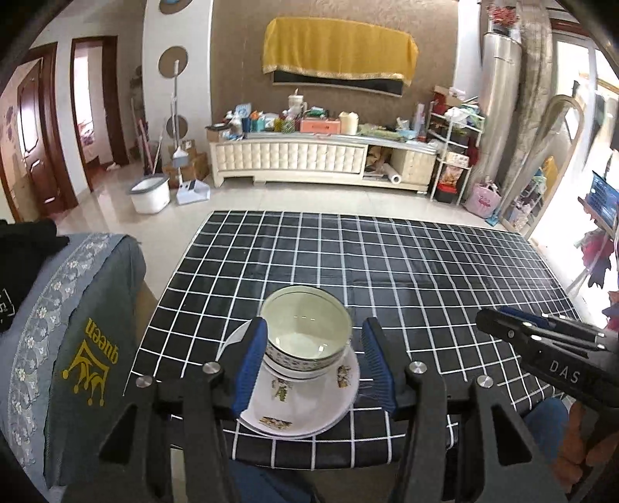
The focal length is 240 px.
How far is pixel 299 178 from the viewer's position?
1.693 metres

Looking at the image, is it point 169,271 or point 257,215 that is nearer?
point 257,215

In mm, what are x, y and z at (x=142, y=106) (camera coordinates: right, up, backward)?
(-2200, 1964, -1970)

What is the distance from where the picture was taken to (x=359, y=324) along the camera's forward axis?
386 millimetres

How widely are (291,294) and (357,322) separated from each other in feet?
0.527

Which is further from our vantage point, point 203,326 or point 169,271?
point 169,271

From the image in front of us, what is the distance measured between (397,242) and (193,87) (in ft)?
6.605

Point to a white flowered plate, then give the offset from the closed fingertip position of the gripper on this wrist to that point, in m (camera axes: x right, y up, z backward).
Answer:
(310, 402), offset (-0.003, -0.147, -0.132)

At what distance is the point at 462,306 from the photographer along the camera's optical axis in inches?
16.46

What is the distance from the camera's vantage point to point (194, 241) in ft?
1.711

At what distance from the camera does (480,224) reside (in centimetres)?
158.4

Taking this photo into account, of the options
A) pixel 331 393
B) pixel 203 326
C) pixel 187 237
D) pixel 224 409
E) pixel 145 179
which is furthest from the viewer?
pixel 145 179

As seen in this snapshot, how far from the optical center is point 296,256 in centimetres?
50.6

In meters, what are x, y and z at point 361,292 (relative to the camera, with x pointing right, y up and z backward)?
(0.091, -0.063, -0.439)

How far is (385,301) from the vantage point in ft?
1.395

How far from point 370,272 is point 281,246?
203 millimetres

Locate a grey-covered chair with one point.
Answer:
(77, 329)

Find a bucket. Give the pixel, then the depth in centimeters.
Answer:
(149, 194), 126.5 centimeters

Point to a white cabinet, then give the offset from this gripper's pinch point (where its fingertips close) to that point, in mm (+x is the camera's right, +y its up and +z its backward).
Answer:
(310,163), offset (-21, 732, -1490)

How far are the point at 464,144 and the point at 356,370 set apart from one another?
6.207 ft

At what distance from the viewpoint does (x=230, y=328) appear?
0.363 metres
